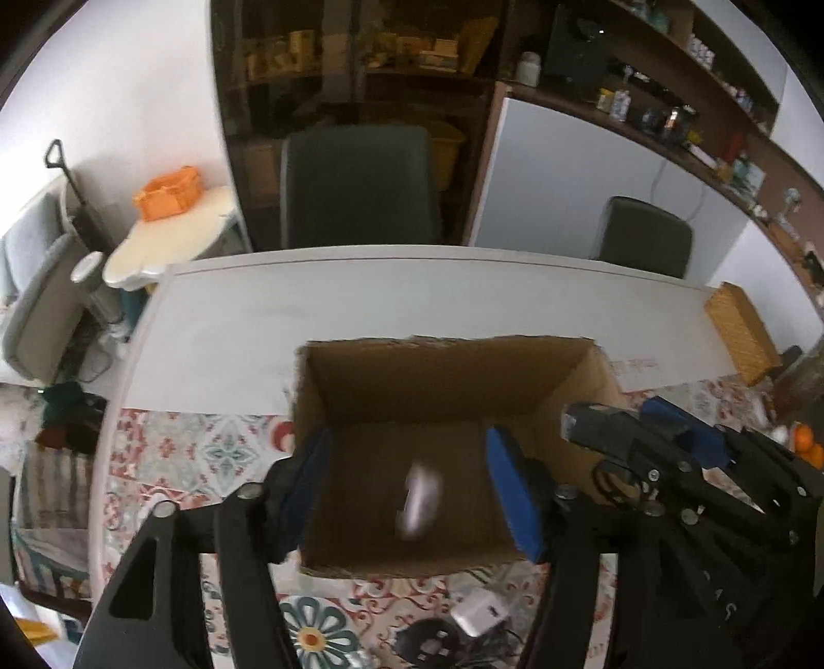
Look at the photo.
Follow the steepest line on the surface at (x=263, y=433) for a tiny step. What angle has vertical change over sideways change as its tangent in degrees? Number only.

0

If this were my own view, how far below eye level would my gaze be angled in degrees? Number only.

53

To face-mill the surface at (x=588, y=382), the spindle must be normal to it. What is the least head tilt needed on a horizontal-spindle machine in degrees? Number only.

4

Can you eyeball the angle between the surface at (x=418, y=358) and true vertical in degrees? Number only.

3

